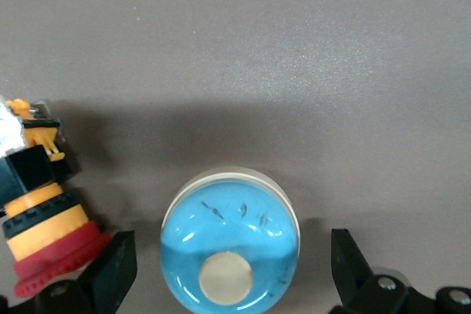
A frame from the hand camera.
I need the distance between the fingertips and the blue bell at (x=231, y=243). Roughly is fine. Write numbers in words.
Four centimetres.
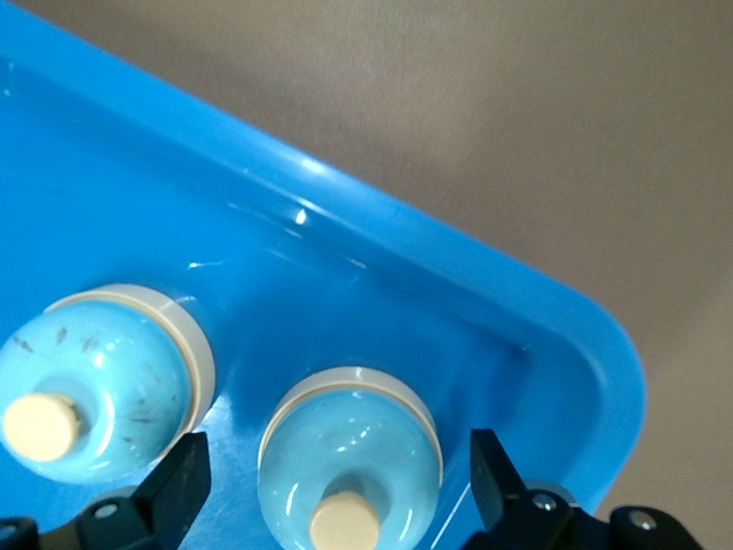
I need the distance between the fingertips and the light blue bell at (x=349, y=464). Roughly is fine. Write numbers in words.
Four centimetres.
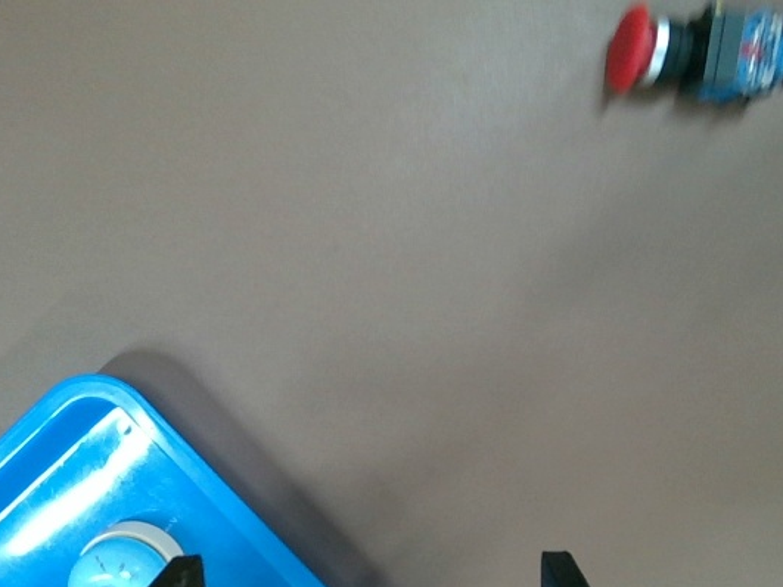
I need the distance between the fingertips and the red push button. Roughly is fine. Write numbers in words.
Twenty-eight centimetres.
